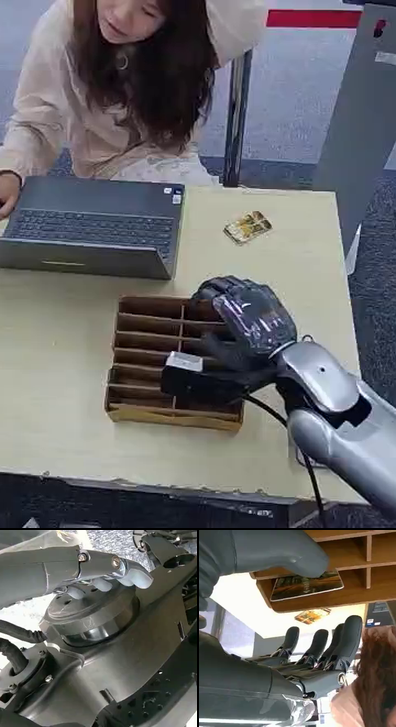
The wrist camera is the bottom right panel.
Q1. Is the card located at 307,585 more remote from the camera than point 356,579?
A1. no

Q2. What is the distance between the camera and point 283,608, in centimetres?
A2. Approximately 18.3 cm.

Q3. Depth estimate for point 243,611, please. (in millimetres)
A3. 472 mm from the camera.

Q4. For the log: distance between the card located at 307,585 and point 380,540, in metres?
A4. Looks like 0.080 m.

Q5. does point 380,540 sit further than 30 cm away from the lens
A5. no

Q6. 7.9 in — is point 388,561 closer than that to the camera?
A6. yes

